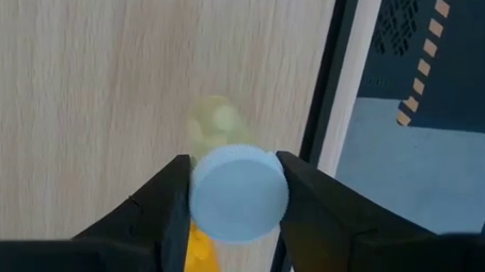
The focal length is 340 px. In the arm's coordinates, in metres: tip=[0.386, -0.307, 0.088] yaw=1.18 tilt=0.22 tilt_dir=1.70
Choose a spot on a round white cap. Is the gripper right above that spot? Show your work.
Round white cap: pixel (237, 195)
Spot straight below the gripper: (228, 167)
Gap right in the image ≈ -0.005 m, ignoring height (the point only appears right of the landing spot because of the viewpoint)
Gap up in the image ≈ 0.004 m
Image right, in the arm's axes = (cos(yaw), sin(yaw)) = (cos(1.18), sin(1.18)) = (0.381, 0.925)
Image up, in the arm's axes = (-sin(yaw), cos(yaw)) = (-0.925, 0.381)
Move = gap right × image right + gap up × image up = -0.005 × (0.381, 0.925) + 0.004 × (-0.925, 0.381) = (-0.006, -0.003) m
Goal = tip + move = (0.386, -0.307) + (-0.006, -0.003) = (0.380, -0.310) m
Length of the move = √((-0.006)² + (-0.003)²) = 0.007 m
Lined up (within 0.02 m)? 0.007 < 0.02, so yes
